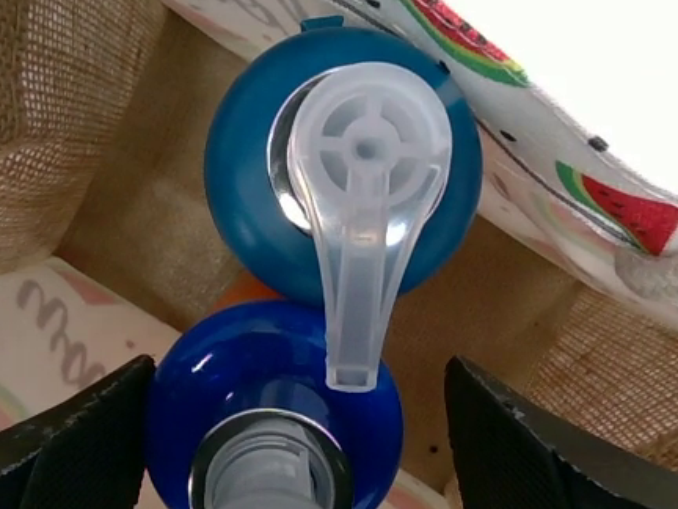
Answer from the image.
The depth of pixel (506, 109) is 11.8cm.
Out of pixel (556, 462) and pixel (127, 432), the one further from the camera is pixel (127, 432).
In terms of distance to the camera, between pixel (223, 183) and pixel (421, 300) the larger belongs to pixel (421, 300).
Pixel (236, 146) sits 11.7cm from the camera.
